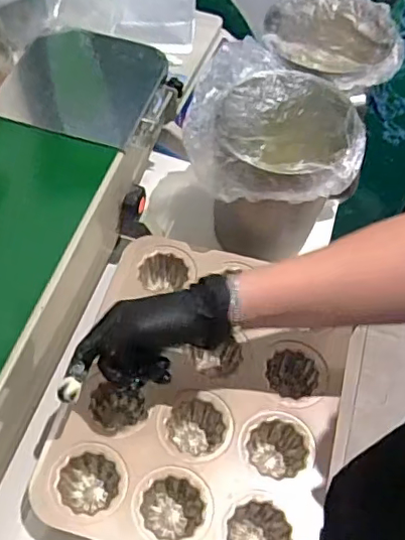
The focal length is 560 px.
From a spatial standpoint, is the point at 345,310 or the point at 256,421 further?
the point at 256,421

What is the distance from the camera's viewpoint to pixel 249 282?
1.421 ft

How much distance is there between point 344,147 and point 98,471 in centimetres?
38.5

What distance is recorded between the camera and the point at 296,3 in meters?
0.67

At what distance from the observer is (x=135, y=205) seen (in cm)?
60.1

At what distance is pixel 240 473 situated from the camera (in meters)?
0.49

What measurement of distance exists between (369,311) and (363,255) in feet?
0.16

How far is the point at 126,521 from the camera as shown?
0.47m

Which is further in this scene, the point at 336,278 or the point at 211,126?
the point at 211,126

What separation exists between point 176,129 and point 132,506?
472mm

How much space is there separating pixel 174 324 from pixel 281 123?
0.26 meters

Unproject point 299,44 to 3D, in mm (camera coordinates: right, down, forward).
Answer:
(101, -234, 635)

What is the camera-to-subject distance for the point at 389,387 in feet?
4.18

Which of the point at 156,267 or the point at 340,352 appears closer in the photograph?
the point at 340,352

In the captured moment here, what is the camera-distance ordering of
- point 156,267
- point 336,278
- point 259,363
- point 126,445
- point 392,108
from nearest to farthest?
point 336,278, point 126,445, point 259,363, point 156,267, point 392,108

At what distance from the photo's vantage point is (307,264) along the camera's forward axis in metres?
0.43

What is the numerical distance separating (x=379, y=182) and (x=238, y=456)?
2.120 ft

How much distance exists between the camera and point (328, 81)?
0.60 m

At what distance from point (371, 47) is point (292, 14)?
0.311 feet

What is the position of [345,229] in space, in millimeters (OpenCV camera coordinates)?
(265, -70, 1090)

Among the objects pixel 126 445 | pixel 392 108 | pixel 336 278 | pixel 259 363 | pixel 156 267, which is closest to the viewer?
pixel 336 278

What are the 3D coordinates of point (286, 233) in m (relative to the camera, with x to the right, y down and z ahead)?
(0.089, -0.036, 0.618)

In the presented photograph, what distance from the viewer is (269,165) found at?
1.760 feet
